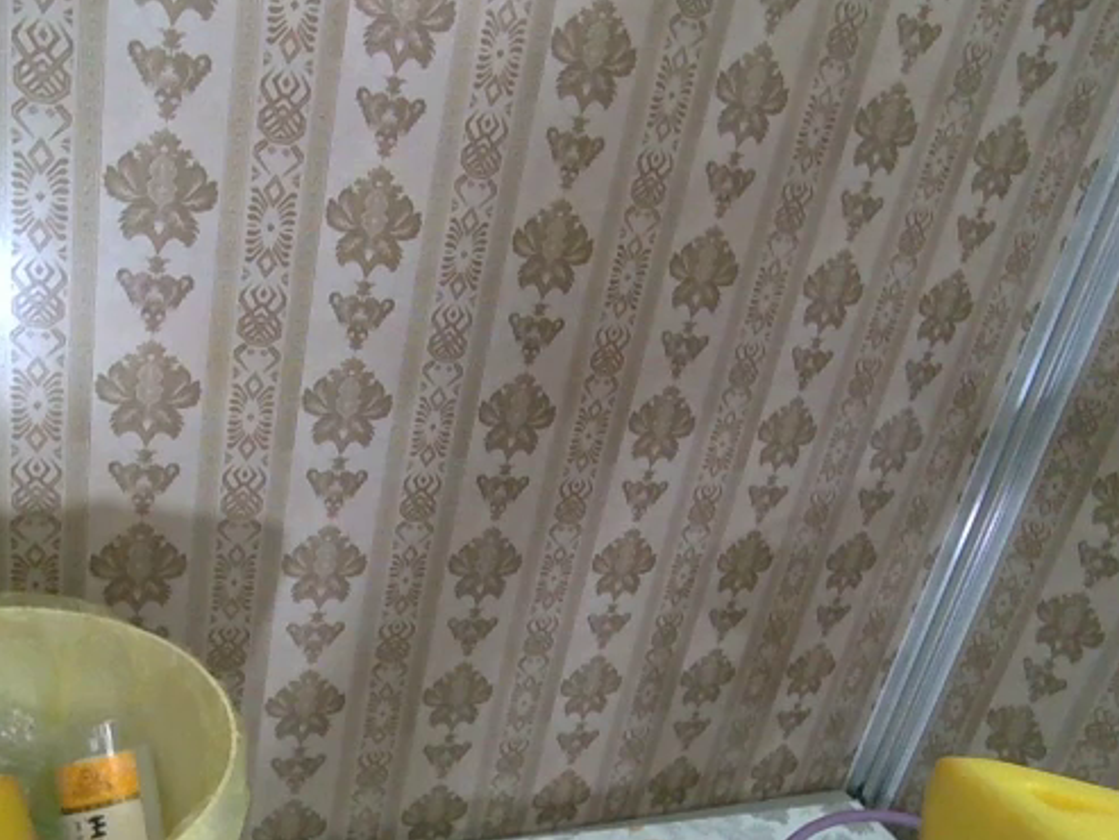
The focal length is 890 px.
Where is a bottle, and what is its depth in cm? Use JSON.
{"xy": [105, 786], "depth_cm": 52.9}
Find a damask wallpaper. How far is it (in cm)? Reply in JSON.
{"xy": [486, 337], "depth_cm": 67.8}
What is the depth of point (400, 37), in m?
0.572
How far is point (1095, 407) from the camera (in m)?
0.851
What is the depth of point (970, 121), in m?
0.754
